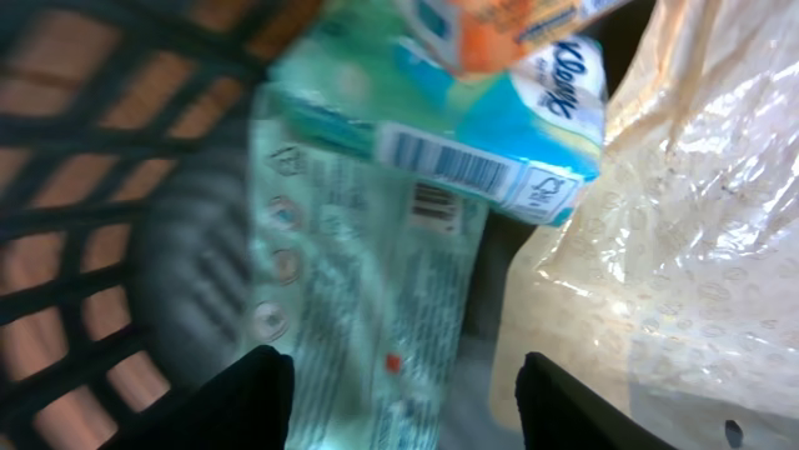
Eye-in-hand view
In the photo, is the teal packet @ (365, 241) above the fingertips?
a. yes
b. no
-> a
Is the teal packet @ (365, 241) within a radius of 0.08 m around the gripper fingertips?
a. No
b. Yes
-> b
